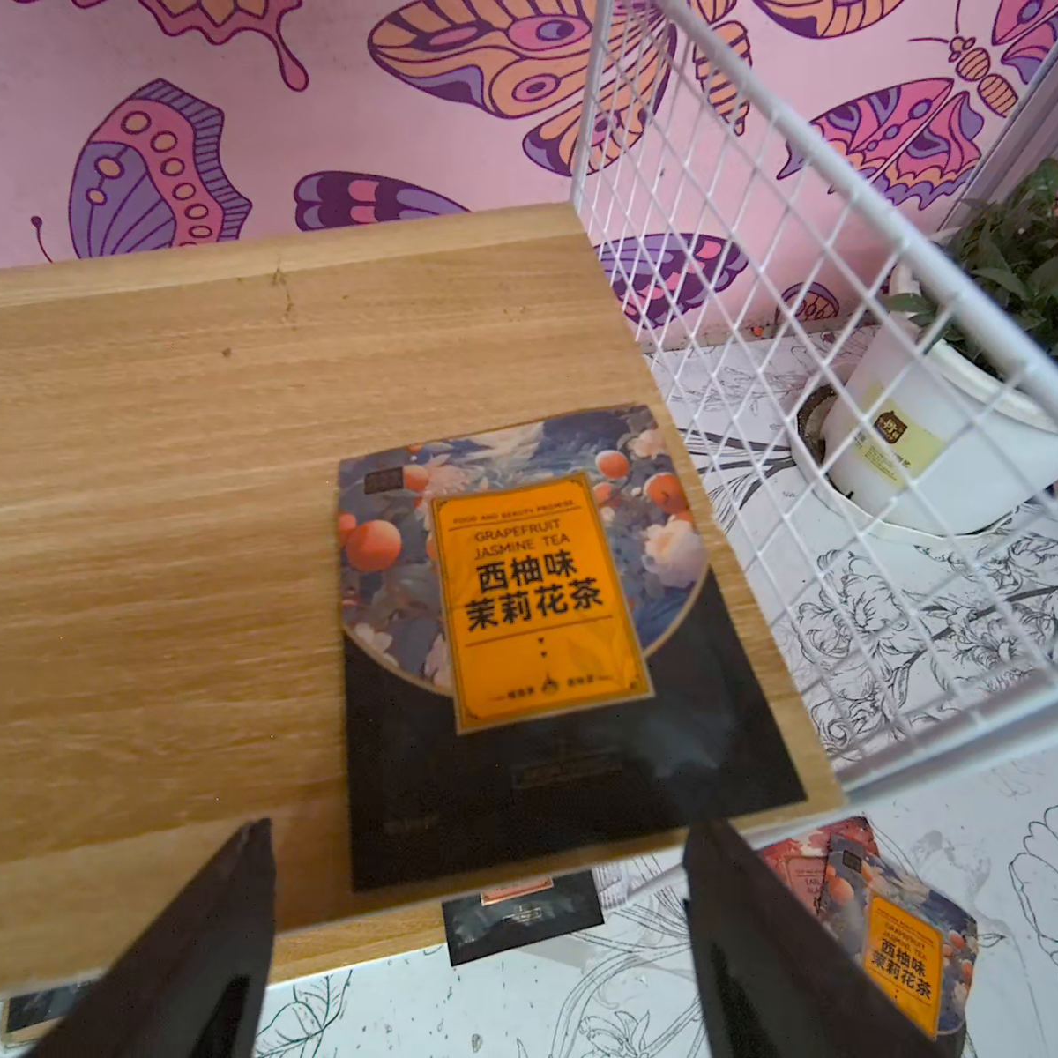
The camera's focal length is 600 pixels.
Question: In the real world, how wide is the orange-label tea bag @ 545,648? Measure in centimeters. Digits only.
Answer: 3.8

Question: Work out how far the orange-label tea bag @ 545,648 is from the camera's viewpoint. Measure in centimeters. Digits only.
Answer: 11.9

